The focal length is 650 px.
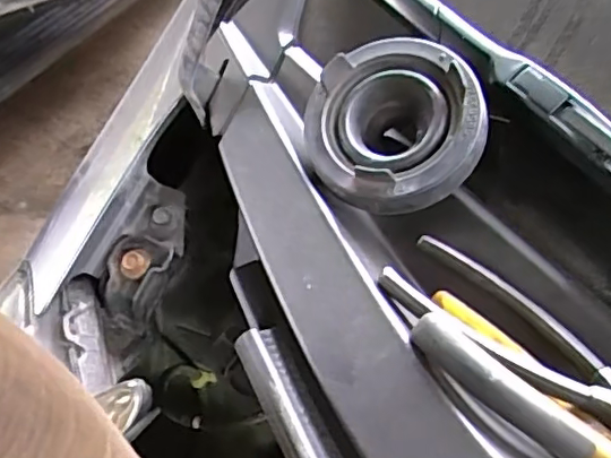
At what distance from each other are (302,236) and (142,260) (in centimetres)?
11.1

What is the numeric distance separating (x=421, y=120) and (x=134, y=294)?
18.3cm

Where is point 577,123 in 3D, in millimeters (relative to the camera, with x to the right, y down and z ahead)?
(122, -47, 286)

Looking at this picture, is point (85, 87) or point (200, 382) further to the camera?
point (85, 87)

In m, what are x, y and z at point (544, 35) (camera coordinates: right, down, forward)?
(0.123, -0.100, 0.331)

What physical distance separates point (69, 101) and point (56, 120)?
107 mm

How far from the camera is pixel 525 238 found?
312 mm

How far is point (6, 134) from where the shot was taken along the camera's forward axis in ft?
6.326

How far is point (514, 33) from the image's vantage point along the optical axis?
0.337m

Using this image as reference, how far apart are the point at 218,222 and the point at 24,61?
115.8 centimetres

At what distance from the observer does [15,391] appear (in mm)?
210

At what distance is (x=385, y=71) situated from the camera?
322mm

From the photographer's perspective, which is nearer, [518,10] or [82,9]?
[518,10]

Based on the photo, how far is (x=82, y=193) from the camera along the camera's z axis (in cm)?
39.2

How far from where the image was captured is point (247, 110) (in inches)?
14.03

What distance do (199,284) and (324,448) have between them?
0.240 m

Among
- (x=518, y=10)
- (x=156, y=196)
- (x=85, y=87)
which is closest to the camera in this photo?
(x=518, y=10)

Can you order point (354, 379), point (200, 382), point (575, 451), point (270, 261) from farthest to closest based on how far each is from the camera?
1. point (200, 382)
2. point (270, 261)
3. point (354, 379)
4. point (575, 451)

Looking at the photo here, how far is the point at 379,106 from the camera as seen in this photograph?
330mm

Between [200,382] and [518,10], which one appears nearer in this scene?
[518,10]

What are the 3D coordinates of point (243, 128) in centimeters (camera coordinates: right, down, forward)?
(-3.2, -5.3, 35.1)

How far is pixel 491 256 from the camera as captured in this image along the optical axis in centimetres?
30.6

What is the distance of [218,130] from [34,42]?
128.2 centimetres
